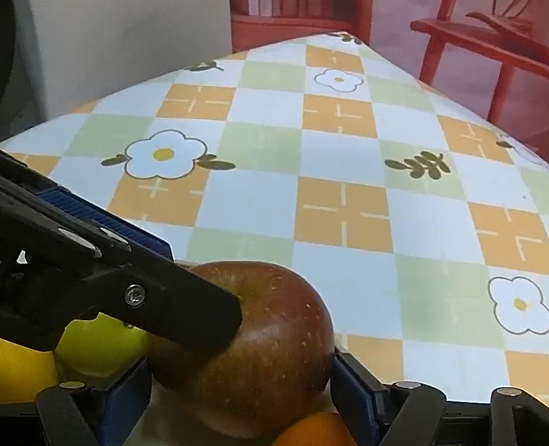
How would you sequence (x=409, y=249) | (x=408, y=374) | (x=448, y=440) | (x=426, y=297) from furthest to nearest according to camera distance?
(x=409, y=249)
(x=426, y=297)
(x=408, y=374)
(x=448, y=440)

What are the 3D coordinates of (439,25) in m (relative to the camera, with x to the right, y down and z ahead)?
(0.252, -0.301, 0.626)

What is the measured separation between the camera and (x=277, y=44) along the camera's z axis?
1.468 ft

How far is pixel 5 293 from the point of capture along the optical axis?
0.196ft

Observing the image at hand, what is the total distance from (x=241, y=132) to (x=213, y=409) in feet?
0.765

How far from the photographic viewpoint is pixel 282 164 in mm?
300

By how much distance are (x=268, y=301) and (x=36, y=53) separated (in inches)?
48.99

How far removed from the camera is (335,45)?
1.493 ft

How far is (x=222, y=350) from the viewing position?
0.118 metres

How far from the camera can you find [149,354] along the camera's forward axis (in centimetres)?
12.9

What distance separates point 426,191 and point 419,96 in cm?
13.7

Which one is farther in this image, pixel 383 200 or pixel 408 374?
pixel 383 200

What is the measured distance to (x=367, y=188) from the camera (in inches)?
11.27

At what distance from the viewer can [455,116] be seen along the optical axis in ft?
1.199

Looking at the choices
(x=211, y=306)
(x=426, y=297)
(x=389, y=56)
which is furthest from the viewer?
(x=389, y=56)

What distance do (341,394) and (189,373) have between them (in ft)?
0.141

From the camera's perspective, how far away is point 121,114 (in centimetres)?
34.1

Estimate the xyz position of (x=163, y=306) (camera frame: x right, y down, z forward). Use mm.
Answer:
(-26, 19, 105)

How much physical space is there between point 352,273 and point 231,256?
0.208 feet

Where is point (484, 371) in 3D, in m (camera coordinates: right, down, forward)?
(0.101, 0.068, 0.195)

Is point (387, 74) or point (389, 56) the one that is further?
point (389, 56)

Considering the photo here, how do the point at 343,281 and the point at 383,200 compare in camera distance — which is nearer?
the point at 343,281

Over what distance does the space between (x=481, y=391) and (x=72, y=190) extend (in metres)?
0.260
